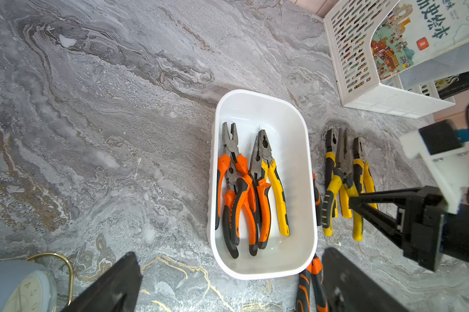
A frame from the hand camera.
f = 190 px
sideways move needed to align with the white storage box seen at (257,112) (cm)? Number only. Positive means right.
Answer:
+4.6
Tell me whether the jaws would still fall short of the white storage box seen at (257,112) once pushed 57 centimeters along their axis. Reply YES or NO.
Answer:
NO
